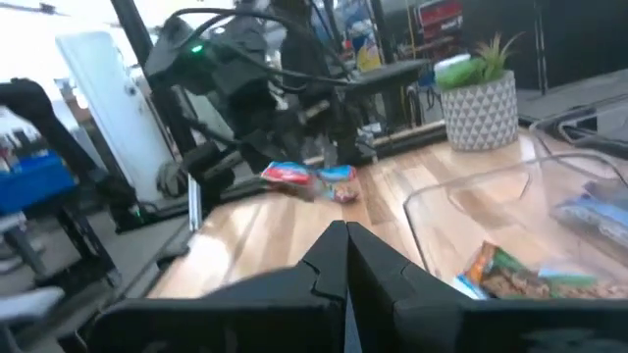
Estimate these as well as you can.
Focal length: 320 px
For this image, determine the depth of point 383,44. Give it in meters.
1.416m

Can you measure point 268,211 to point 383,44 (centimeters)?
107.7cm

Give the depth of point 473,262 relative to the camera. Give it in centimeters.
30.2cm

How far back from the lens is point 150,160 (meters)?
3.854m

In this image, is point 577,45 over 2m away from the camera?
yes

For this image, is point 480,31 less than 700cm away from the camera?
yes

